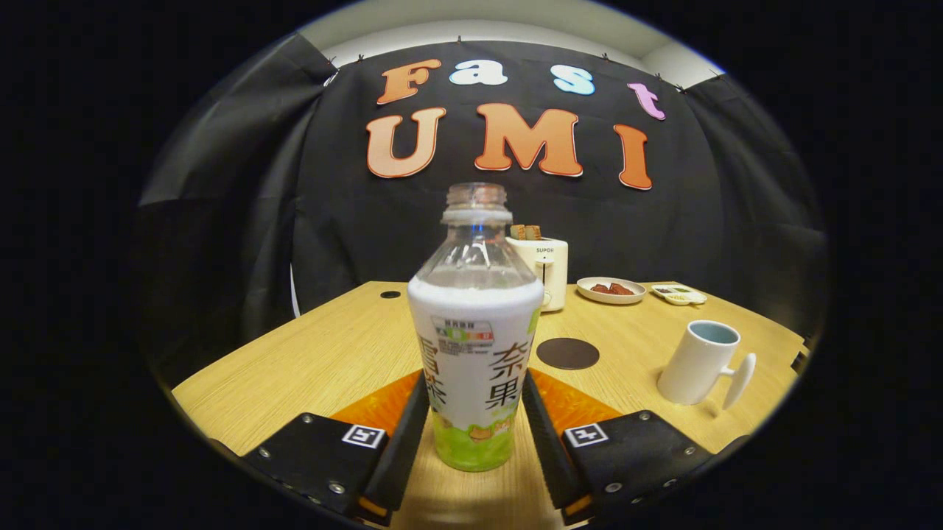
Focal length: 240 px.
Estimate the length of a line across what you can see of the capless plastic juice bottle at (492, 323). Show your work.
Real size ≈ 5.3 cm
Edge pixels: (418, 338), (538, 315)
Size in pixels = √((538 − 418)² + (338 − 315)²) = 122 px
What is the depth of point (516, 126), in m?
0.62
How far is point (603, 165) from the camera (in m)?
0.65
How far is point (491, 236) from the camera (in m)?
0.10
